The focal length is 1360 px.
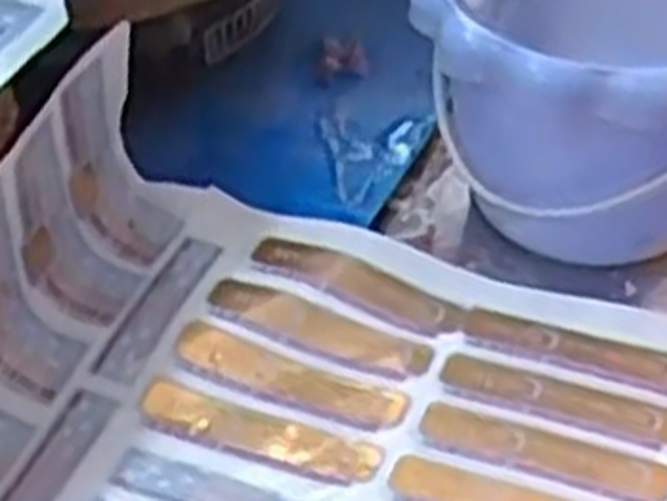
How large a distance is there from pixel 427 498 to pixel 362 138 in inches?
8.47

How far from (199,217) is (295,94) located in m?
0.120

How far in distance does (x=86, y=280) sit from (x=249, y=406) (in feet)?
0.300

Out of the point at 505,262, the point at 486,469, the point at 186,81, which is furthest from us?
the point at 186,81

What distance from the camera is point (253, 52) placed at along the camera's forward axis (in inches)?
27.32

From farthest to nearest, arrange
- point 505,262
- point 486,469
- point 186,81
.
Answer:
point 186,81 > point 505,262 > point 486,469

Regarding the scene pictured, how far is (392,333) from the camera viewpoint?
1.801 ft

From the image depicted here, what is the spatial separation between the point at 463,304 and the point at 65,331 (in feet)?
0.530

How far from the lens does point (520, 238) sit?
587mm

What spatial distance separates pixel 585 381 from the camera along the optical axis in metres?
0.527

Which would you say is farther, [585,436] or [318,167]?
[318,167]

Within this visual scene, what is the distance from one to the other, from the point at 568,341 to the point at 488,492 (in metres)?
0.088

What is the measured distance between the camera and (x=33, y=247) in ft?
1.746

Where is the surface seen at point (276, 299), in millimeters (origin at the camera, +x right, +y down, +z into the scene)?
(-23, 20, 556)

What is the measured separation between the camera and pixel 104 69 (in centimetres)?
55.4

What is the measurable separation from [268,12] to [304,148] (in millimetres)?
89

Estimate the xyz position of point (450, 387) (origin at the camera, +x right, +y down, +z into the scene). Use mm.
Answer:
(45, 53, 525)

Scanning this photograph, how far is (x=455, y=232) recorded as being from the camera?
0.600 meters

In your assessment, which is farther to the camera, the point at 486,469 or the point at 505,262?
the point at 505,262

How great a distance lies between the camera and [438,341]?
0.547 meters

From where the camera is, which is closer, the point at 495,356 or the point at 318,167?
the point at 495,356

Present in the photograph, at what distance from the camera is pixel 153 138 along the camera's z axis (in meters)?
0.609

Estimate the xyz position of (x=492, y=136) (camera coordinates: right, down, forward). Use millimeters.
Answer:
(64, -46, 543)
